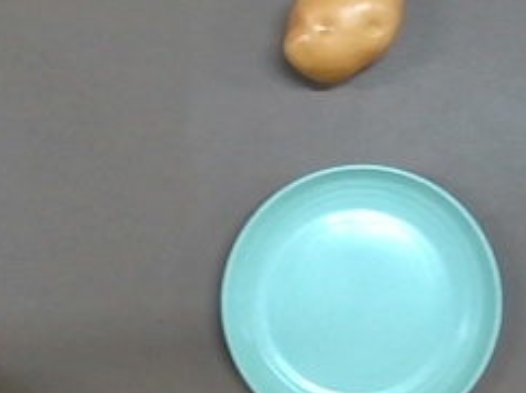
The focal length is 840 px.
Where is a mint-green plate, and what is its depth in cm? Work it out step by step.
Position in the image: (361, 302)
Edges: (220, 303), (503, 303)
Size in the image = 503 - 220 = 283 px
Real size ≈ 20.1 cm
Distance = focal length * real size / size in the image = 840 * 20.1 / 283 = 59.7 cm
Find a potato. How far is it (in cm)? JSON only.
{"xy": [344, 18], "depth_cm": 54.9}
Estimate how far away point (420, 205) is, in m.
0.598
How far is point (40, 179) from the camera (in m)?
0.616
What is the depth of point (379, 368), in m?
0.615
